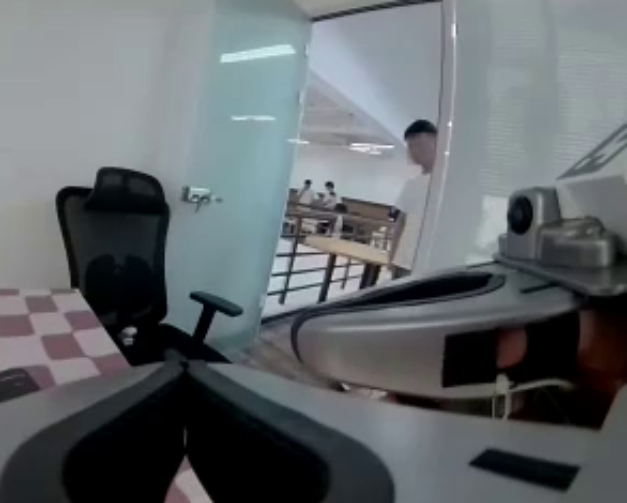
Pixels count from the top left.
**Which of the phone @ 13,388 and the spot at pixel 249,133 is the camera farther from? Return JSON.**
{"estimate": "spot at pixel 249,133"}

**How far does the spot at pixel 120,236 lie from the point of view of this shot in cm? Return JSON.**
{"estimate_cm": 111.5}

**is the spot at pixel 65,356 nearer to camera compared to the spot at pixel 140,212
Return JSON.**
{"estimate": true}

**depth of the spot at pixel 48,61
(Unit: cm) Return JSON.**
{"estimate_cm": 77.6}

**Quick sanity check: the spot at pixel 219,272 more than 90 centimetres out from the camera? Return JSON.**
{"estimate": true}

